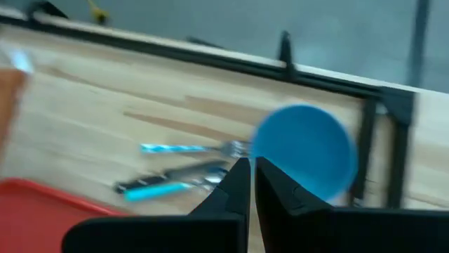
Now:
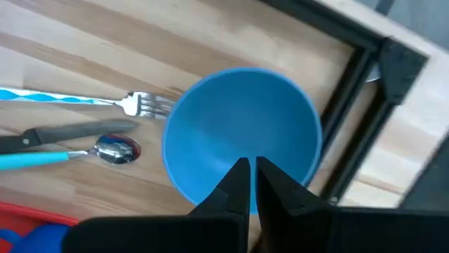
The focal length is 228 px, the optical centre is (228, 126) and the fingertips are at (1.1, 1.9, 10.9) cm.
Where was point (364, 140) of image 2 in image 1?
[398, 160]
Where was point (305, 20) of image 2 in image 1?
[322, 87]
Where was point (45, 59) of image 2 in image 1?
[178, 129]
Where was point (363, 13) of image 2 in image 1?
[357, 78]
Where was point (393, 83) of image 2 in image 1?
[399, 112]
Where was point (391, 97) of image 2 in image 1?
[402, 121]
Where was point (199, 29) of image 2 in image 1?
[260, 102]
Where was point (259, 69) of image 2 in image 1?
[300, 105]
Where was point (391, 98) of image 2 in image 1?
[402, 122]
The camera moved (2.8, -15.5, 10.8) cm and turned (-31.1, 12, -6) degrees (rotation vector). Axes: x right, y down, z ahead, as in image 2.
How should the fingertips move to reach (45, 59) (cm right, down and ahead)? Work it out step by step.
In image 1: (178, 129)
Lens distortion: small
With the camera's turn undone = (178, 129) rotated by (31.1, -12, 6) degrees = (117, -24)
Shift in y = -24 - 59 = -83 px
Pixels from centre = -24 - 126 = -150 px
Depth = (focal length * move down - pixels from centre * move ahead) / shift = (228 * (-15.5) - (-150) * 10.8) / (-83) = (-3534 - (-1620)) / (-83) = -1914 / (-83) = 23.1 cm
Right of the camera: about -18.9 cm
Down from the camera: about -6.8 cm
From the fingertips = (right, down, depth) - fingertips = (-18.9, -6.8, 23.1) - (1.1, 1.9, 10.9) = (-20.0, -8.7, 12.2) cm
If I closed now, would that point be between the fingertips? no
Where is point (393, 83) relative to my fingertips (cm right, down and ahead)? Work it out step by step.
In image 1: (399, 112)
Lens distortion: small
With the camera's turn undone = (399, 112) rotated by (31.1, -12, 6) degrees = (361, -1)
Shift in y = -1 - 83 = -84 px
Pixels from centre = -1 - 126 = -127 px
Depth = (focal length * move down - pixels from centre * move ahead) / shift = (228 * (-15.5) - (-127) * 10.8) / (-84) = (-3534 - (-1371.6)) / (-84) = -2162.4 / (-84) = 25.7 cm
Right of the camera: about 18.9 cm
Down from the camera: about -4.8 cm
From the fingertips = (right, down, depth) - fingertips = (18.9, -4.8, 25.7) - (1.1, 1.9, 10.9) = (17.8, -6.7, 14.8) cm
If I closed now, would that point be between the fingertips? no
